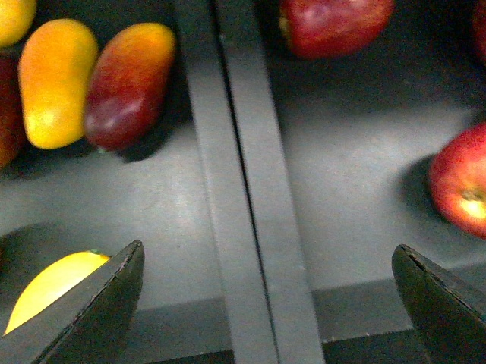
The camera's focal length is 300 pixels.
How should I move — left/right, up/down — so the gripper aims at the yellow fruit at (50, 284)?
0.148 meters to the left, 0.101 meters down
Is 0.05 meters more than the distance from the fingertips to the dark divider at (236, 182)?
nope
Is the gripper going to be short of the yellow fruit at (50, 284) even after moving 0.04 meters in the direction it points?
yep
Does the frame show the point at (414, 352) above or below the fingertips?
below
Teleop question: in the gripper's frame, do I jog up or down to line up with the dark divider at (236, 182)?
down
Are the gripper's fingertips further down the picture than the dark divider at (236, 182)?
yep
